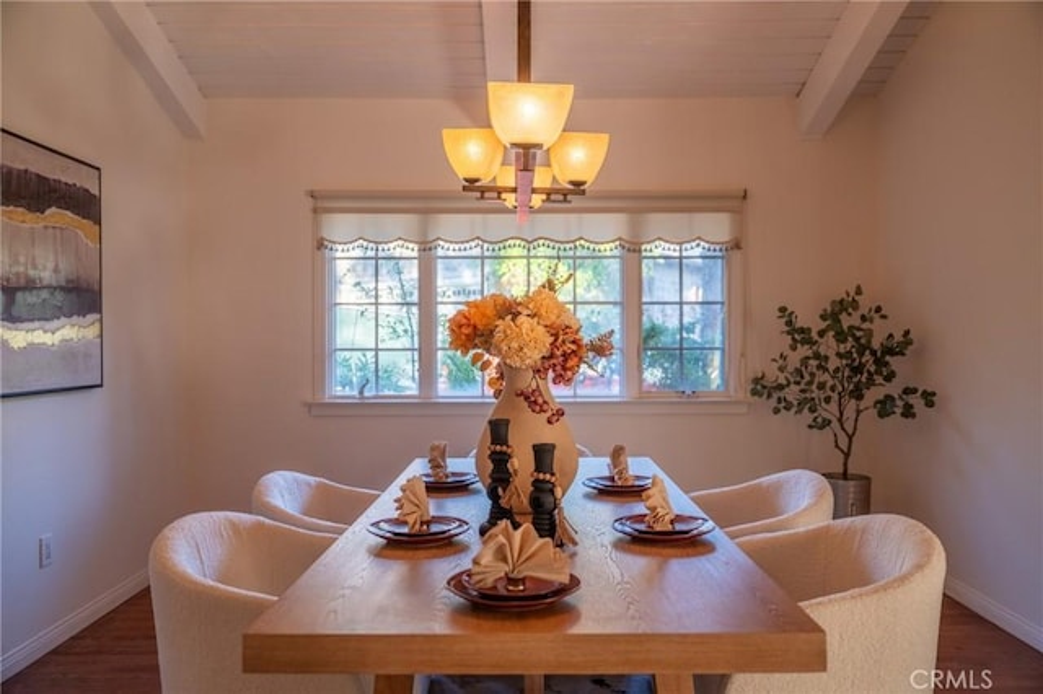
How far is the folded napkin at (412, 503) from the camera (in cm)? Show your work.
Edge pixels: (409, 477), (415, 532)
Actual span ≈ 13.2 cm
Span in pixels = √((415 − 409)² + (532 − 477)²) = 55 px
Focal length ≈ 770 px
Depth = focal length × actual span / span in pixels = 770 × 13.2 / 55 = 184.8 cm
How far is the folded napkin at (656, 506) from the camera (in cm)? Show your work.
Edge pixels: (653, 475), (662, 530)
Actual span ≈ 13.6 cm
Span in pixels = √((662 − 653)² + (530 − 475)²) = 56 px
Depth = focal length × actual span / span in pixels = 770 × 13.6 / 56 = 187.0 cm
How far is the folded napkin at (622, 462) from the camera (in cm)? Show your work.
Edge pixels: (615, 444), (624, 484)
Actual span ≈ 13.3 cm
Span in pixels = √((624 − 615)² + (484 − 444)²) = 41 px
Depth = focal length × actual span / span in pixels = 770 × 13.3 / 41 = 249.8 cm
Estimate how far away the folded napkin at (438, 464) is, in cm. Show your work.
Edge pixels: (437, 441), (438, 481)
Actual span ≈ 13.4 cm
Span in pixels = √((438 − 437)² + (481 − 441)²) = 40 px
Depth = focal length × actual span / span in pixels = 770 × 13.4 / 40 = 257.9 cm
